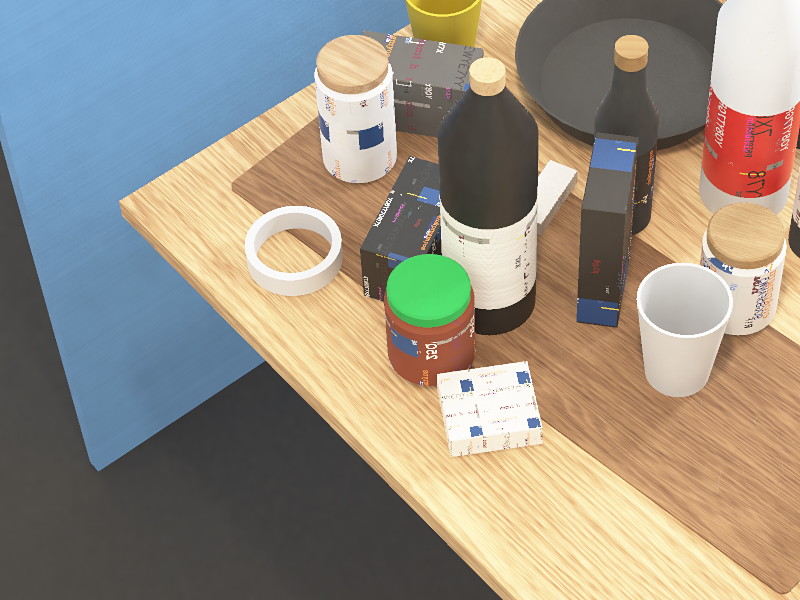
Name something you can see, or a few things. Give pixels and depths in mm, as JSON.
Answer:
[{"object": "block", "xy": [553, 191], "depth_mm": 2064}]

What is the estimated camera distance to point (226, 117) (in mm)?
2508

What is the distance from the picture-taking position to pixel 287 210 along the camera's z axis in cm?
205.5

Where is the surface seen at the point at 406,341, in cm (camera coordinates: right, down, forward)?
(0.6, 3.7, 189.6)

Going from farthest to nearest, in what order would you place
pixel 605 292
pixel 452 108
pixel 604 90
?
pixel 604 90 → pixel 605 292 → pixel 452 108

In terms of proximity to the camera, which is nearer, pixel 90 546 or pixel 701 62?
pixel 701 62

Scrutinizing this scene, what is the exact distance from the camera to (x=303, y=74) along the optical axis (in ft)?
8.384

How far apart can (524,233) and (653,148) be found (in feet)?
0.564

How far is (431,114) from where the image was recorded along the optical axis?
211.3 centimetres

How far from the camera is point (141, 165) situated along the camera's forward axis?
245.9 centimetres

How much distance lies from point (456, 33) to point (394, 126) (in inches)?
5.17

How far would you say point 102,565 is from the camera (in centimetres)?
270.3

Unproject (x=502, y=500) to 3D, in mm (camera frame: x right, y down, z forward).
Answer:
(91, 179, 1870)

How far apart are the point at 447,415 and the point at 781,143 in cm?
41.1

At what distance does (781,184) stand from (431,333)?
0.396 meters

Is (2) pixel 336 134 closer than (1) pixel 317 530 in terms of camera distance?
Yes

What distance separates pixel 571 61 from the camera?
219.7 cm

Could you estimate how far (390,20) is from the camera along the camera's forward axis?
8.543 feet
